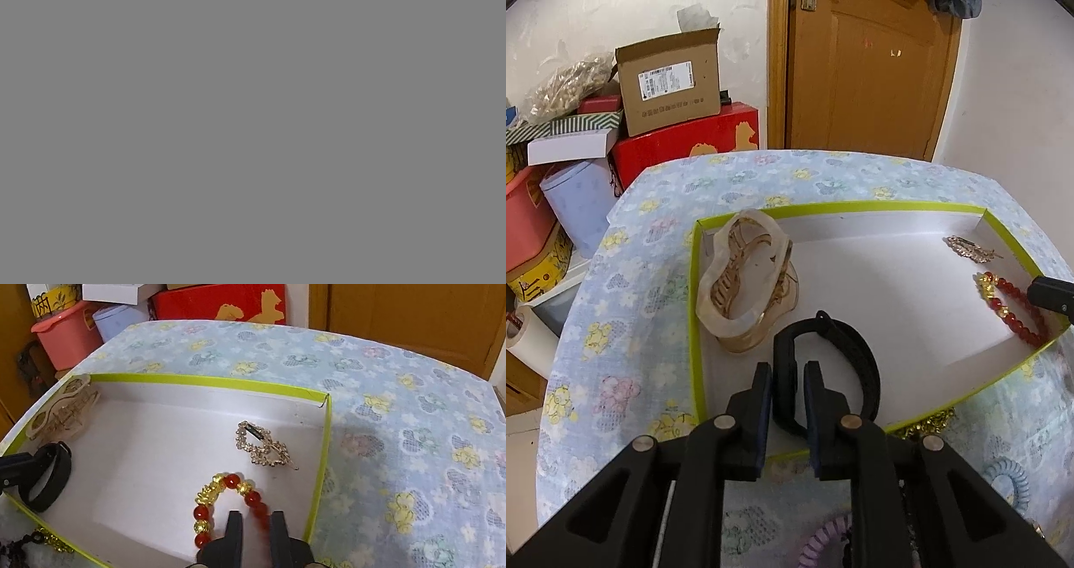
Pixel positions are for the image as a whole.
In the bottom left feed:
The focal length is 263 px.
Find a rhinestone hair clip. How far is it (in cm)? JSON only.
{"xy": [266, 447], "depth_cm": 17.9}
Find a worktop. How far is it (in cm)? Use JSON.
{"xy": [426, 424], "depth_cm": 19.1}
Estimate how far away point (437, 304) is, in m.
0.661
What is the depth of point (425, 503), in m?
0.147
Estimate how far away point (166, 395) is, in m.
0.219
